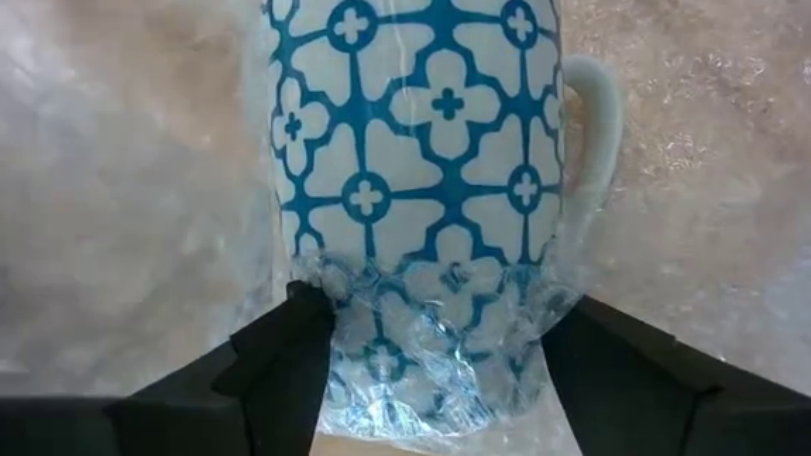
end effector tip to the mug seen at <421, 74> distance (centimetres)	5.3
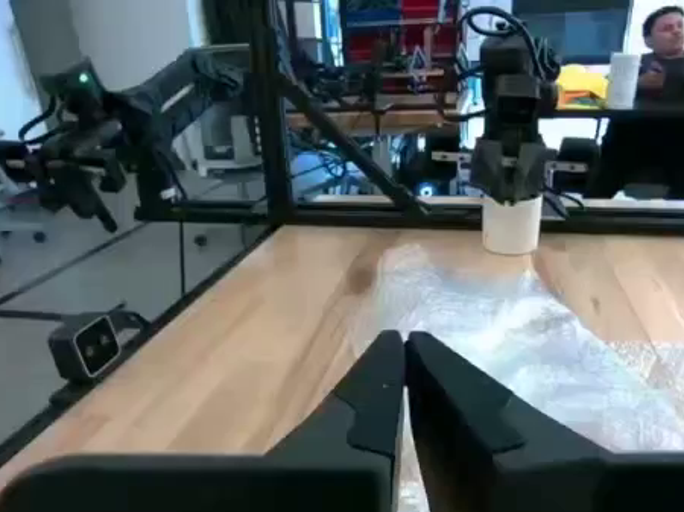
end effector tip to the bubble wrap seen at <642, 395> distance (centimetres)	35.8
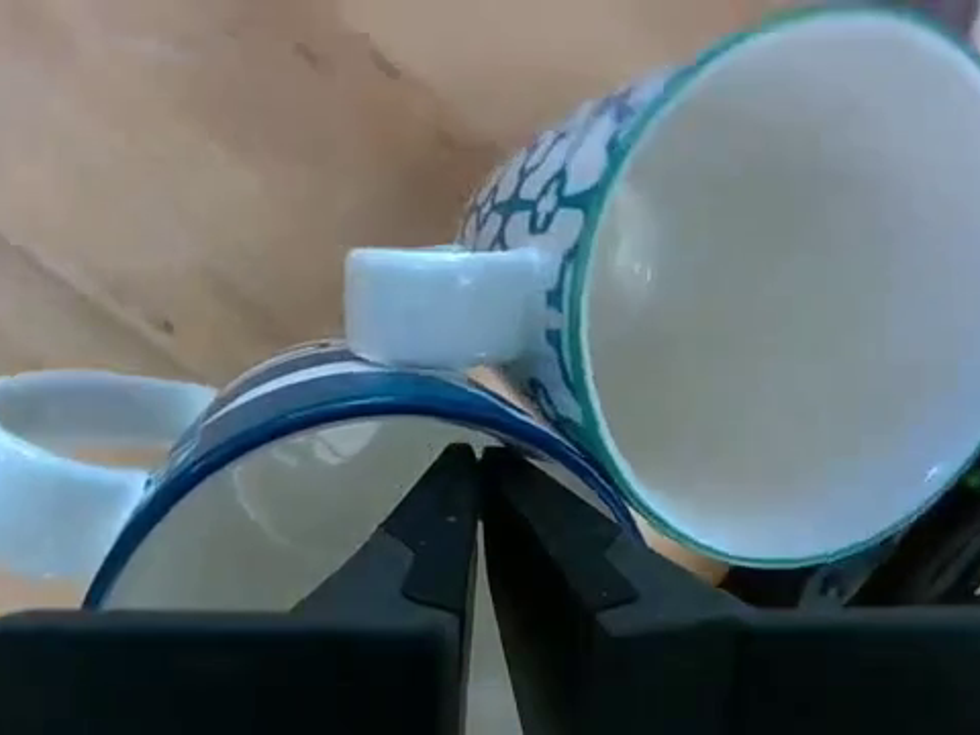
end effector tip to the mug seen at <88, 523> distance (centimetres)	6.3
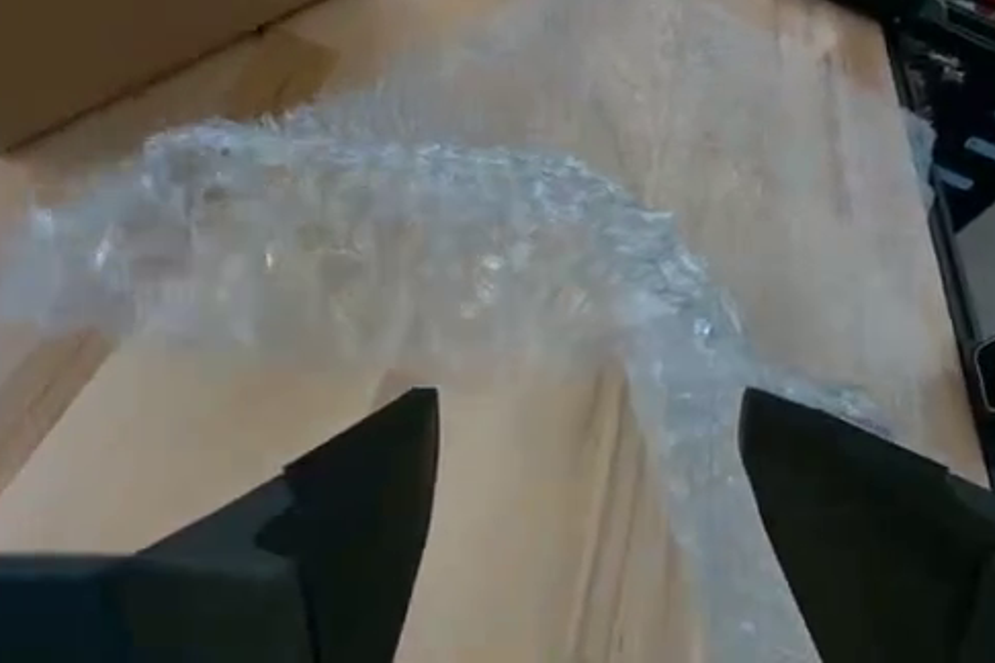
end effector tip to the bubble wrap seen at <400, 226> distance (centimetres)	22.2
